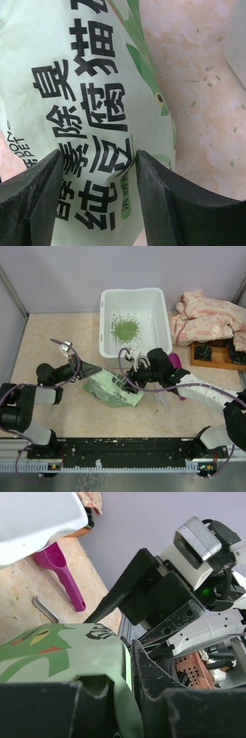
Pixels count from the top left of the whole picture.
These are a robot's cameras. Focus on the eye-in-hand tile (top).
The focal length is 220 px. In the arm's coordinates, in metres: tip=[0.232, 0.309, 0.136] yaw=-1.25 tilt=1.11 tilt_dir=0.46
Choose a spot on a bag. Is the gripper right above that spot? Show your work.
Bag: at (94, 77)
Spot straight below the gripper: (100, 154)
Error right in the image ≈ 0.008 m (as if seen from straight overhead; perspective puts the point's pixel left of the landing spot)
Error up in the image ≈ 0.039 m
Image right, in the arm's axes = (cos(yaw), sin(yaw)) = (cos(-1.25), sin(-1.25)) = (0.315, -0.949)
Image up, in the arm's axes = (-sin(yaw), cos(yaw)) = (0.949, 0.315)
Move = error right × image right + error up × image up = 0.008 × (0.315, -0.949) + 0.039 × (0.949, 0.315) = (0.040, 0.005) m
New position = tip + move = (0.232, 0.309) + (0.040, 0.005) = (0.272, 0.314) m
Distance to move = √(0.040² + 0.005²) = 0.040 m
Lined up (within 0.02 m)? 0.040 ≥ 0.02, so no
